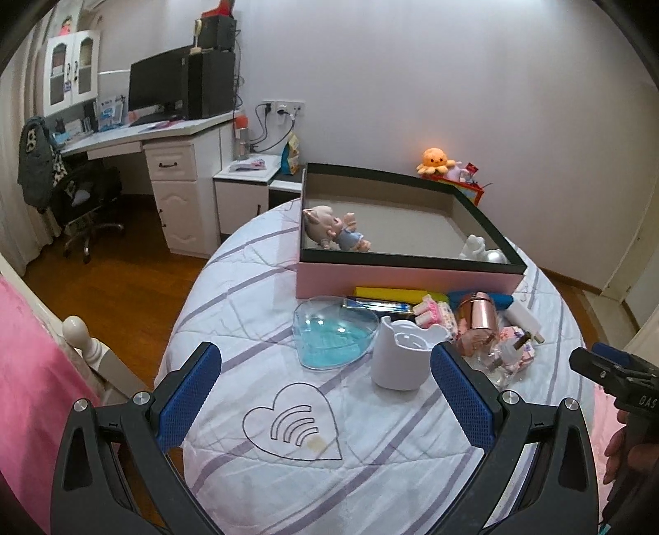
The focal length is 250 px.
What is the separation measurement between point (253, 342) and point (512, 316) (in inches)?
10.99

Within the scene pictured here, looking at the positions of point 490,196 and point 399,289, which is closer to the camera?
point 399,289

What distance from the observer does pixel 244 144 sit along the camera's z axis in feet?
4.198

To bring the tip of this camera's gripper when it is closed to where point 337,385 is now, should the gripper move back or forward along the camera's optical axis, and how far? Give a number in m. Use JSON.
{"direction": "forward", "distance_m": 0.052}

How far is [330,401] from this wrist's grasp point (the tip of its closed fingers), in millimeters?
75

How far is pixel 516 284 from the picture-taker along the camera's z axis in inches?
10.16

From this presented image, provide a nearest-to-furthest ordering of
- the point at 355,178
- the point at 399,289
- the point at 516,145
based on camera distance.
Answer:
the point at 399,289
the point at 355,178
the point at 516,145

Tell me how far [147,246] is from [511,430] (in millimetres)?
1765

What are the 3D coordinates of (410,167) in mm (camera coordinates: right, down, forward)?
(517, -612, 1354)

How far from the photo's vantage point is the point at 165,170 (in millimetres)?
970

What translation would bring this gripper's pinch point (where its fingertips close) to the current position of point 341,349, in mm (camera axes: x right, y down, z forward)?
(15, 30, 69)

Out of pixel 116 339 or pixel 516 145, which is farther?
pixel 516 145

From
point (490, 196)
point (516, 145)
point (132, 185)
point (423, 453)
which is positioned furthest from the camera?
point (132, 185)

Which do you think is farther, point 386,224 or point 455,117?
point 455,117

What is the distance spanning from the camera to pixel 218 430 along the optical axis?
142 millimetres

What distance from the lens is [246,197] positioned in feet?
3.973

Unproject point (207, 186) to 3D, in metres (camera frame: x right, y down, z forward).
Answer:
(-0.578, -0.419, 1.127)

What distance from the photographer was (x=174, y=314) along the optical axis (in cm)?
102.3

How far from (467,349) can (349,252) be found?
0.479 feet

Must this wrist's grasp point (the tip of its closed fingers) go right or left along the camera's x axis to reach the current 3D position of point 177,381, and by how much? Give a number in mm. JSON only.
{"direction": "left", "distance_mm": 52}

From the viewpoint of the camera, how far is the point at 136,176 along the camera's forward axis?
1614 mm

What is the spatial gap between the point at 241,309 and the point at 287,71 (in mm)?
1424

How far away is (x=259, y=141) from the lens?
4.461 ft

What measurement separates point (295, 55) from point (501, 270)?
1445mm

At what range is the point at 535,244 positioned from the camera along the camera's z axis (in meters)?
1.489

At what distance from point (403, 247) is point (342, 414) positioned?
23.5 centimetres

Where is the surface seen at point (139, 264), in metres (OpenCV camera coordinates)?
(-1.095, -0.039, 1.224)
